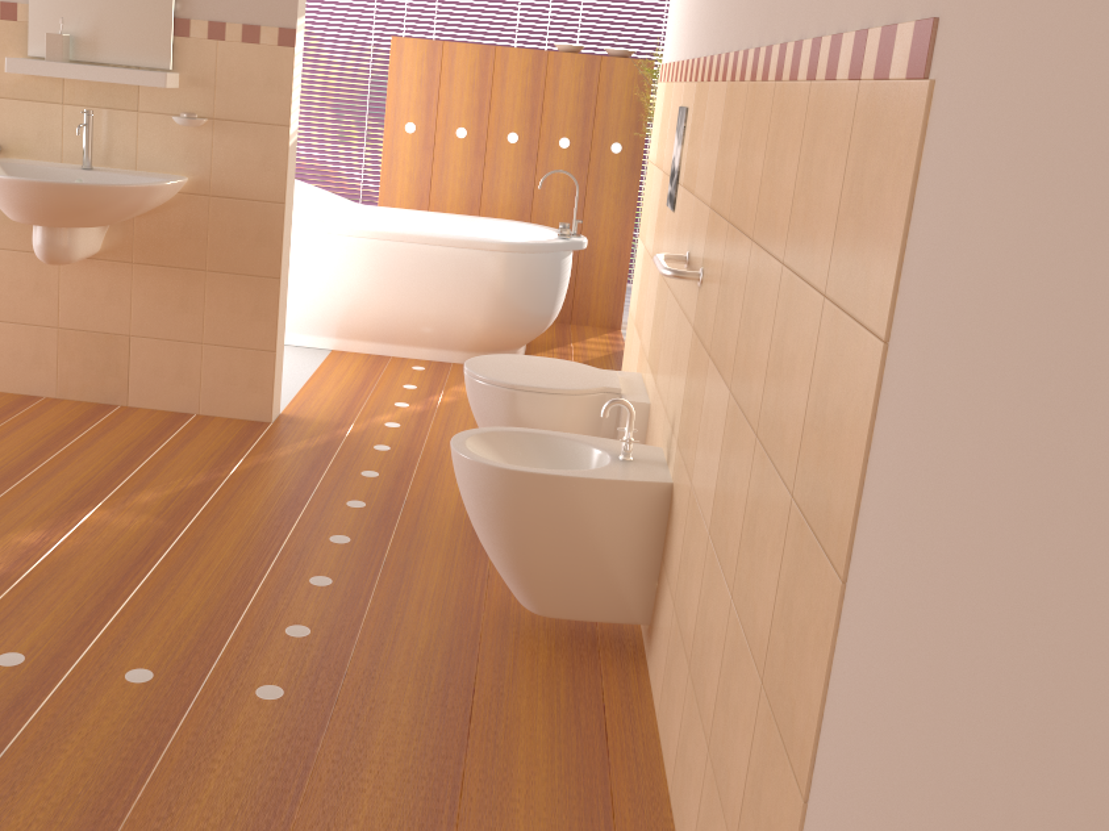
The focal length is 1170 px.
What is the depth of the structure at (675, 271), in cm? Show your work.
Edge pixels: (653, 258), (703, 271)
Real size ≈ 11.8 cm
Apparent size = sqrt((703 - 653)^2 + (271 - 258)^2) = 52 px
Distance = focal length * real size / apparent size = 1170 * 11.8 / 52 = 265.5 cm
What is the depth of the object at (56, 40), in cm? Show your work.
Edge pixels: (62, 17), (62, 62)
Real size ≈ 15.1 cm
Apparent size = 62 - 17 = 45 px
Distance = focal length * real size / apparent size = 1170 * 15.1 / 45 = 392.6 cm
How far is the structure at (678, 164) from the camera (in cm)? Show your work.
Edge pixels: (684, 105), (670, 209)
Real size ≈ 28.8 cm
Apparent size = sqrt((684 - 670)^2 + (209 - 105)^2) = 105 px
Distance = focal length * real size / apparent size = 1170 * 28.8 / 105 = 320.9 cm
